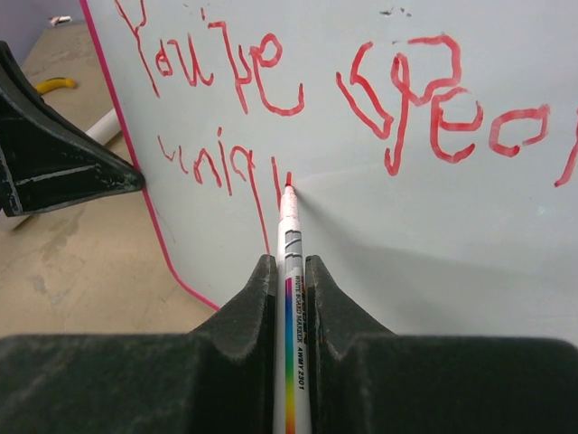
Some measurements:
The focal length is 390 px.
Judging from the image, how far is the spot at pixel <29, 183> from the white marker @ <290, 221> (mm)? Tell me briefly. Straight-line distance, the spot at pixel <29, 183> to the white marker @ <290, 221>: 202 mm.
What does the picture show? A black gripper holds a white marker against a white board with red handwriting, with another black gripper finger at the board's left edge.
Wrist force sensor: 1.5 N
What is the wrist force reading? 1.5 N
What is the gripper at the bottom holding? It is holding a white board marker.
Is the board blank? No, it has writing.
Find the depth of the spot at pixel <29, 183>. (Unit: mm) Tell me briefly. Relative to the camera, the spot at pixel <29, 183> sits at a depth of 260 mm.
